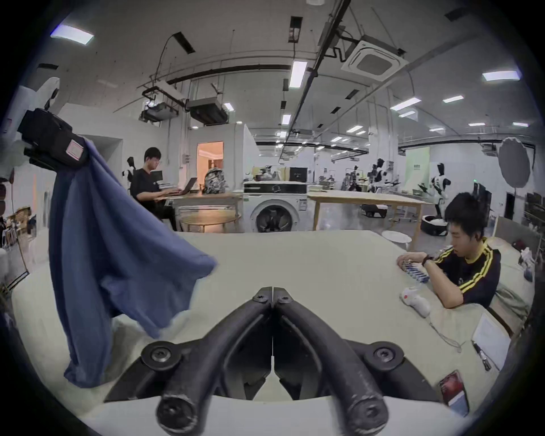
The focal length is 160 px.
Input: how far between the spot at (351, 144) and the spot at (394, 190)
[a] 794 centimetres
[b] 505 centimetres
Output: b
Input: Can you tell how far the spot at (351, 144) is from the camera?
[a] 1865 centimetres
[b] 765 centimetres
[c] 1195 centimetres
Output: b
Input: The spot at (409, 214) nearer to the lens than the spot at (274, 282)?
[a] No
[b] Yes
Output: a
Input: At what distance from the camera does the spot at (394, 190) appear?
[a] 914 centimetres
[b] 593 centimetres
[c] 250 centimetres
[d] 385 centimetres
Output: d
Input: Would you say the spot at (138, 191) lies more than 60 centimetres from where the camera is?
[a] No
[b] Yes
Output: b
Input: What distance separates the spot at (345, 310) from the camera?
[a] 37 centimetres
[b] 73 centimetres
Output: a
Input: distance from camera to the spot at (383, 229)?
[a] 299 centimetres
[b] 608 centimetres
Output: a
